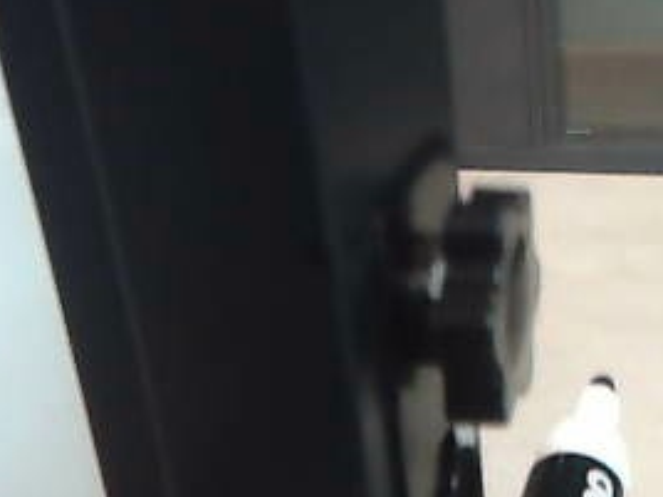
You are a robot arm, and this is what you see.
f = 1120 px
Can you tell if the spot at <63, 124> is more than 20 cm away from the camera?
No.

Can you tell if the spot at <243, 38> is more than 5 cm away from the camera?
Yes.

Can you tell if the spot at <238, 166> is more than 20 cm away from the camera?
No.

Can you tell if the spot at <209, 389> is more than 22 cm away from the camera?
No.

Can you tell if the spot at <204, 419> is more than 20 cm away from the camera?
No.

